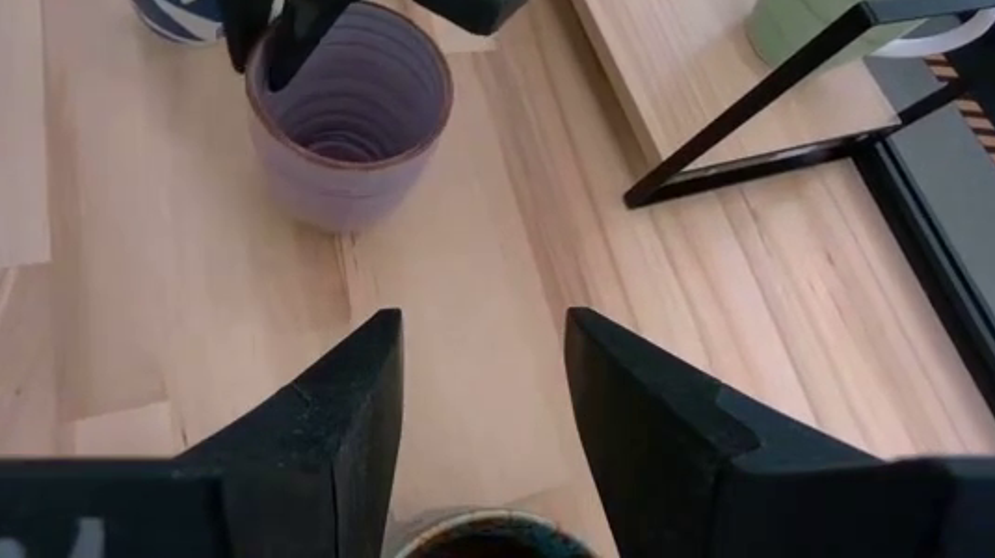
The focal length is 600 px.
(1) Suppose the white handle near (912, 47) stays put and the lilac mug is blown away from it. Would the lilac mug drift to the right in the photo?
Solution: No
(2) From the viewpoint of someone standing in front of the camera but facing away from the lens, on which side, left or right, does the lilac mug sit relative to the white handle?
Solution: Left
